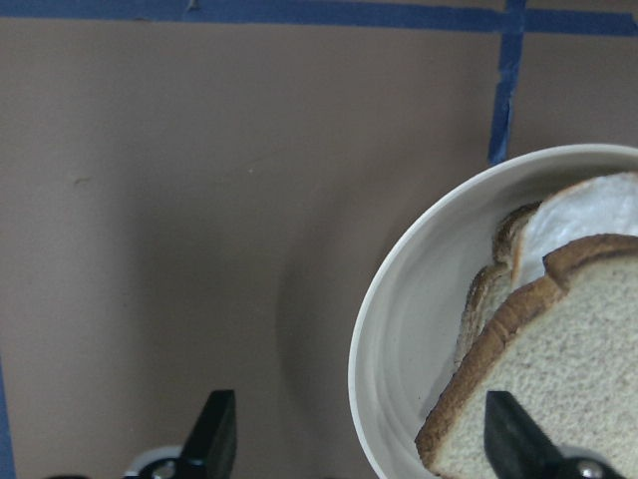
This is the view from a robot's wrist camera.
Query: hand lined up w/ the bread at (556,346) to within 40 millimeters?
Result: No.
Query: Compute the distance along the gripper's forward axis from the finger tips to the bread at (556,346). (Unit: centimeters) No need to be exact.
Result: 3 centimeters.
